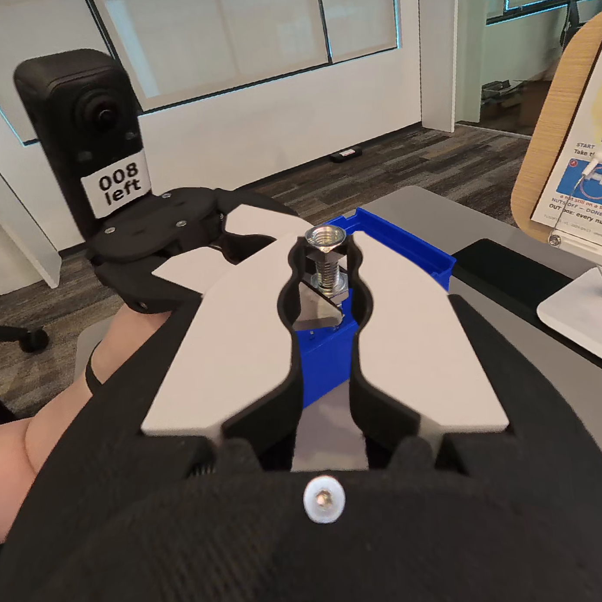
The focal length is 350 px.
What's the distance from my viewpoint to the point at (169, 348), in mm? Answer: ~85 mm
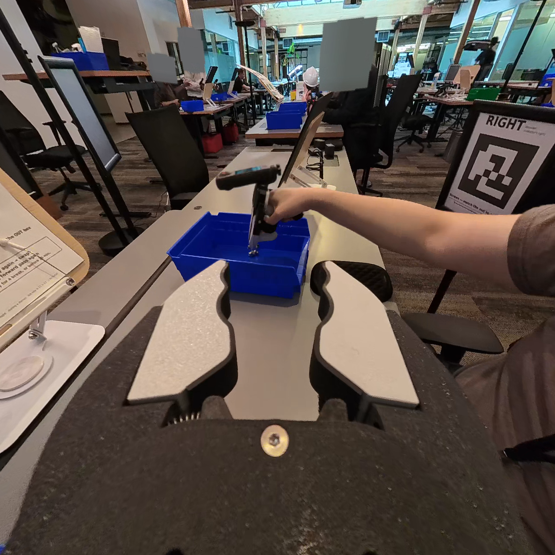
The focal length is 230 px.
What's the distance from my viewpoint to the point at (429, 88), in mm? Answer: ~4437 mm
